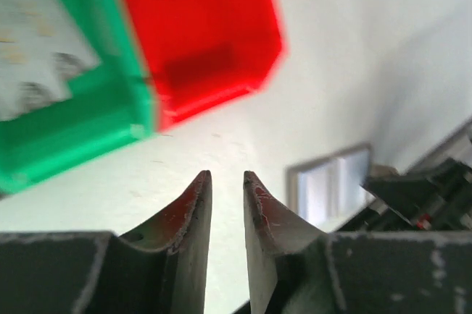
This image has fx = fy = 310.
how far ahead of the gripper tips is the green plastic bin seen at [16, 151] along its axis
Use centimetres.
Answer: 6.9 centimeters
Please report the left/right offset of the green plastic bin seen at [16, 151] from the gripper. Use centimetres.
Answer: left: 16.8 centimeters
